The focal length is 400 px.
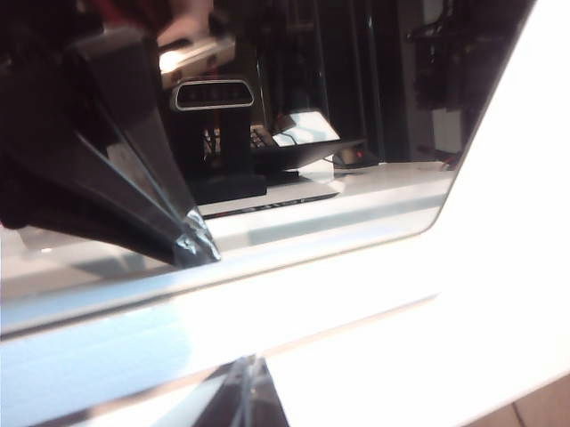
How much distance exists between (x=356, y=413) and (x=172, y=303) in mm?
61

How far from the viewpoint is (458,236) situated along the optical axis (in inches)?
5.52

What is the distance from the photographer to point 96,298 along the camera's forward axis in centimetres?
9.5

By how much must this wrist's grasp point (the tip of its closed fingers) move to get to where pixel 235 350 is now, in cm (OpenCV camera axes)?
(-0.5, -0.3, 0.8)

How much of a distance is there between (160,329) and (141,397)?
0.015 m

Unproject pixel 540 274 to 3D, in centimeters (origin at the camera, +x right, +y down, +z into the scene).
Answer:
(9.1, 2.2, 14.9)

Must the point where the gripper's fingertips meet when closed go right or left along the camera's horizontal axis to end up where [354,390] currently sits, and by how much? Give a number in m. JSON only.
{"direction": "right", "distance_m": 0.027}

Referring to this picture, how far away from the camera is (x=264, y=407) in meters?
0.079

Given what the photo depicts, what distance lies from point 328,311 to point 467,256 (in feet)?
0.186

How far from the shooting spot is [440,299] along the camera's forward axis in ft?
0.438

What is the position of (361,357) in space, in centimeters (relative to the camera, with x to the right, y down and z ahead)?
(2.0, 4.2, 12.0)

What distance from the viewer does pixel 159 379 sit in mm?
94

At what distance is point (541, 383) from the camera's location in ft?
0.449

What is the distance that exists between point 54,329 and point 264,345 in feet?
0.165

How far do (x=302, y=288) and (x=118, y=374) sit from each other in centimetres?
5.2

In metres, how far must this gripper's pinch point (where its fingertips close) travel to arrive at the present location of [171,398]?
0.020

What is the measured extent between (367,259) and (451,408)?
52 mm

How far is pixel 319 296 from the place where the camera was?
120mm

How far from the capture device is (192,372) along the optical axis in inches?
3.83

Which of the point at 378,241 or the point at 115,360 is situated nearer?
the point at 115,360

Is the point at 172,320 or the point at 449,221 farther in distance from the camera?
the point at 449,221

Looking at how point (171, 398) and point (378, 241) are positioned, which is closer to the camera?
point (171, 398)

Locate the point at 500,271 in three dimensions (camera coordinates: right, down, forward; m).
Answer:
(0.074, 0.020, 0.145)

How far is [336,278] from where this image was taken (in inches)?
4.82
